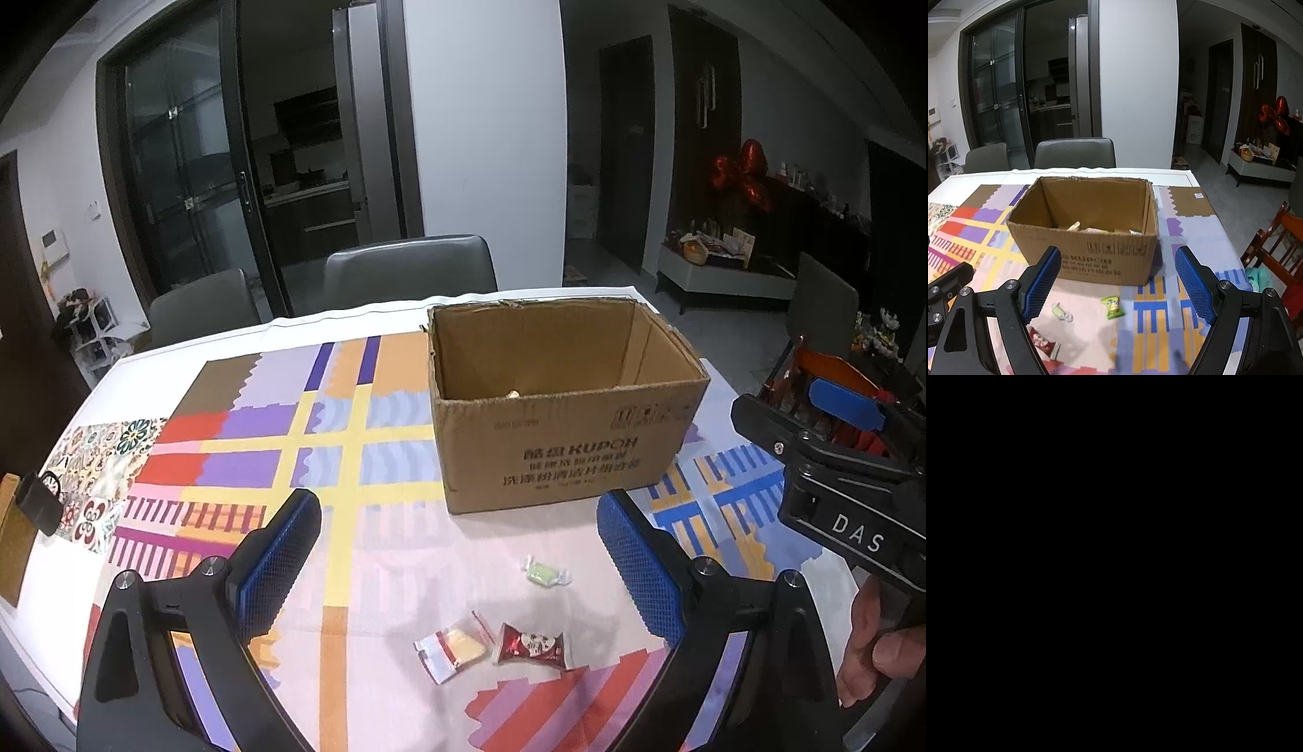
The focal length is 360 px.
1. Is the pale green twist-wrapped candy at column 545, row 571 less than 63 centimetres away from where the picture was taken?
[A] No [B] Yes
[B] Yes
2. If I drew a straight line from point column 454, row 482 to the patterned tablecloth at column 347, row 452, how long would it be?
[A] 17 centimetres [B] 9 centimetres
[A] 17 centimetres
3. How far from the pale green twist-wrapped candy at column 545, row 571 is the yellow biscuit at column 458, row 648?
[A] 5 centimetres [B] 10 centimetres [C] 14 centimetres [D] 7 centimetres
[B] 10 centimetres
